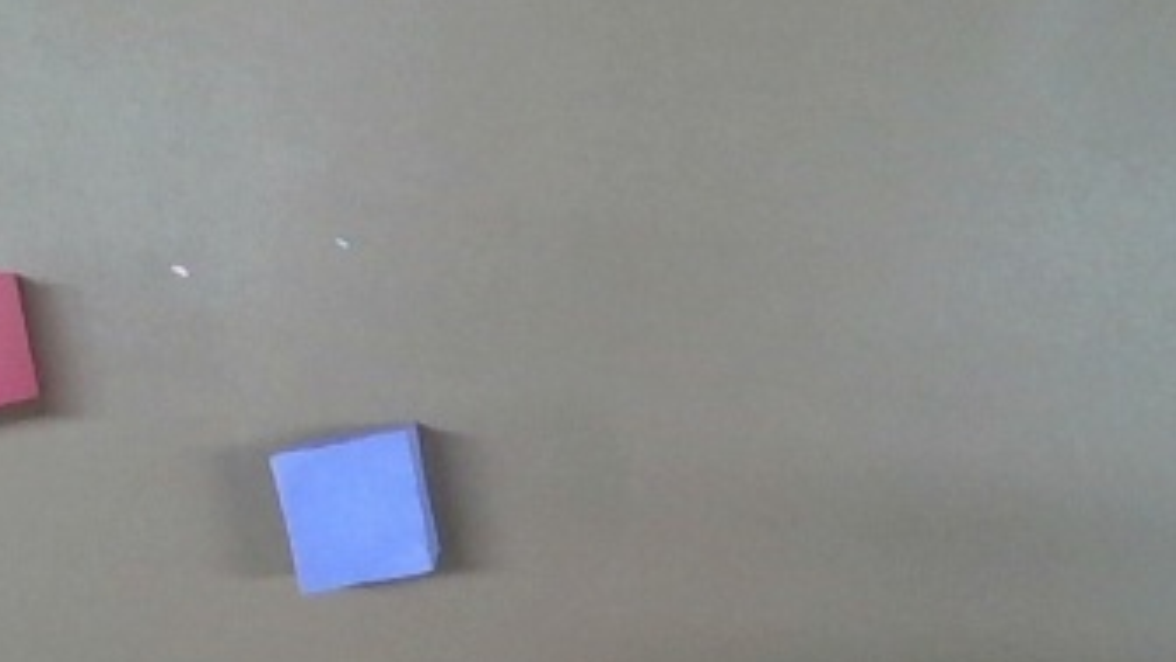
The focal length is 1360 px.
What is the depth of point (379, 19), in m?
0.62
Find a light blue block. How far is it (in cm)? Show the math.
Location: (355, 492)
Edges: (343, 439), (368, 584)
Apparent span = √((368 − 343)² + (584 − 439)²) = 147 px
Physical span ≈ 6.3 cm
Depth = focal length × physical span ÷ apparent span = 1360 × 6.3 ÷ 147 = 58.3 cm
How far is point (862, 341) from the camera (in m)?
0.62
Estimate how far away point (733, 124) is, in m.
0.62
